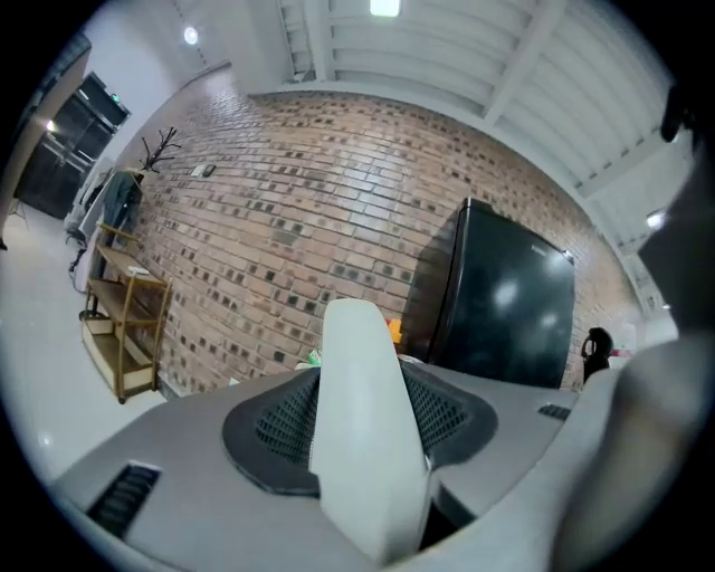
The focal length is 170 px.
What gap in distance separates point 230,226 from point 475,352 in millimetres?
1068

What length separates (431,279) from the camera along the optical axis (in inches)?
16.75

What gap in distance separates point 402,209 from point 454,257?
513 millimetres

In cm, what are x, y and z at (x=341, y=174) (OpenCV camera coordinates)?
(-9.3, -55.7, 76.8)

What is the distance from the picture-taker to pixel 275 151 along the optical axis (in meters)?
0.797

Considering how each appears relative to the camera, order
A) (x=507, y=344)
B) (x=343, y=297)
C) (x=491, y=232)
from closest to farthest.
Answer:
(x=507, y=344)
(x=491, y=232)
(x=343, y=297)

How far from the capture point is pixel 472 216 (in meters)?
0.314

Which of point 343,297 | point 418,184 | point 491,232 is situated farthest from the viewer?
point 418,184

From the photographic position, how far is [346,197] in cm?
74.7

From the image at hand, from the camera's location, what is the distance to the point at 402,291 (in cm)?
68.5

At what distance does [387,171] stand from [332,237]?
0.469m

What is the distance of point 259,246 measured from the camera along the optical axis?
0.700m

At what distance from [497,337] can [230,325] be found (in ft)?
3.036

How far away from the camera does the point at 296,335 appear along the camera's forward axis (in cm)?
64.3

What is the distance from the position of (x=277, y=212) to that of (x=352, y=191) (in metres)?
0.374

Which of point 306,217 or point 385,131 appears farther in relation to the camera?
point 385,131

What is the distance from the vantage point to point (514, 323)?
0.881 feet

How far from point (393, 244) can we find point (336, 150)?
64.5 centimetres

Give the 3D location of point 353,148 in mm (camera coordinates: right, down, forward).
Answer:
(-34, -770, 801)

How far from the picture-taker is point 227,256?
688mm

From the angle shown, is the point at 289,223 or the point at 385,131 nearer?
the point at 289,223

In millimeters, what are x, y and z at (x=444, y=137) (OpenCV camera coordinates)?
(560, -973, 842)
